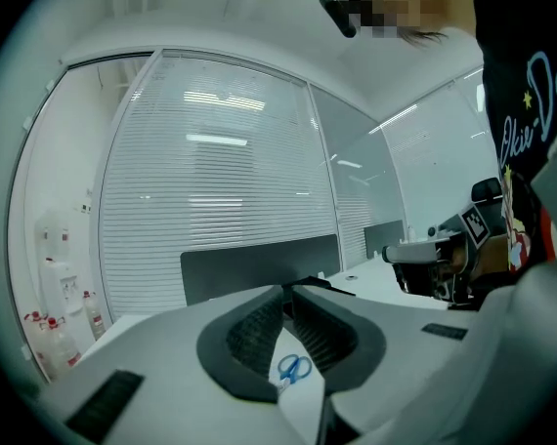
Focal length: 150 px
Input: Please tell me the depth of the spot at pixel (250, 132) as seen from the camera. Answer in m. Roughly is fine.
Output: 0.71 m
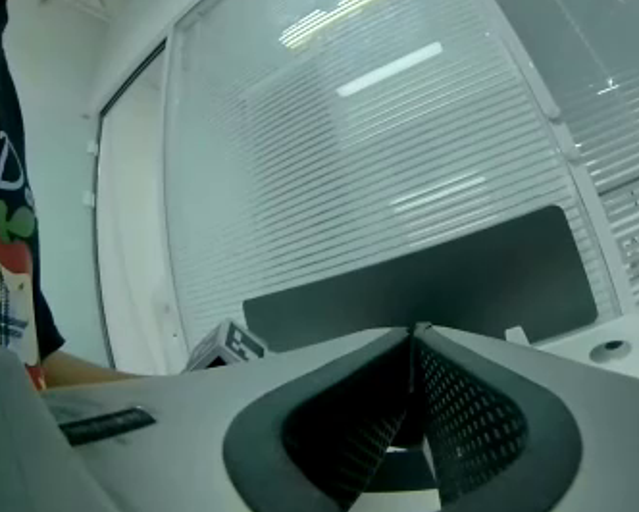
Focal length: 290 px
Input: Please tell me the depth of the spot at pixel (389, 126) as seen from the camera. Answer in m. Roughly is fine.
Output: 0.60 m
